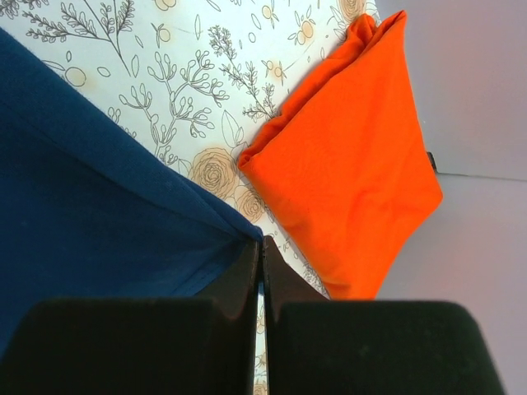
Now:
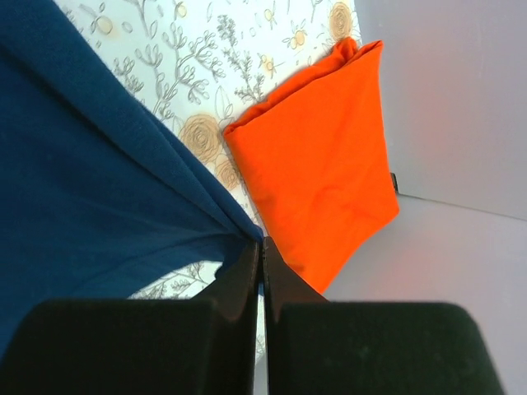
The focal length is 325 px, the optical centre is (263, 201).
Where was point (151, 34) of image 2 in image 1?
[133, 72]
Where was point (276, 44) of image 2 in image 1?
[281, 44]
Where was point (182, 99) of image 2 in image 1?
[184, 137]
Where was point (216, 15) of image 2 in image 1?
[205, 28]
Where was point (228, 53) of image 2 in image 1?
[228, 69]
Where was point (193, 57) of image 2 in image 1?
[188, 85]
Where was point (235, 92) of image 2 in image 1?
[244, 112]
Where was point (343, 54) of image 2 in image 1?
[361, 37]
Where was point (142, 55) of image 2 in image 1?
[128, 100]
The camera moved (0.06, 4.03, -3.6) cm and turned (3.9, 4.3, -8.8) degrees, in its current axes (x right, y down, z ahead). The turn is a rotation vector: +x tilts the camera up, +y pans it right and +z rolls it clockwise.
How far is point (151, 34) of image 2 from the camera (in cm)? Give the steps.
Match in image 1: (133, 72)
Lens distortion: small
With the camera's turn undone = (133, 72) rotated by (-3.9, -4.3, 8.8) degrees = (128, 73)
Shift in y = 73 - 34 = 39 px
Pixels from centre = 73 - 201 = -128 px
Depth = (focal length * move down - pixels from centre * move ahead) / shift = (325 * 4.03 - (-128) * (-3.6)) / 39 = (1309.75 - 460.8) / 39 = 848.95 / 39 = 21.8 cm
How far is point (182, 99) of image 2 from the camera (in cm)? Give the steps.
Match in image 1: (184, 137)
Lens distortion: small
With the camera's turn undone = (184, 137) rotated by (-3.9, -4.3, 8.8) degrees = (168, 145)
Shift in y = 145 - 99 = 46 px
Pixels from centre = 145 - 201 = -56 px
Depth = (focal length * move down - pixels from centre * move ahead) / shift = (325 * 4.03 - (-56) * (-3.6)) / 46 = (1309.75 - 201.6) / 46 = 1108.15 / 46 = 24.1 cm
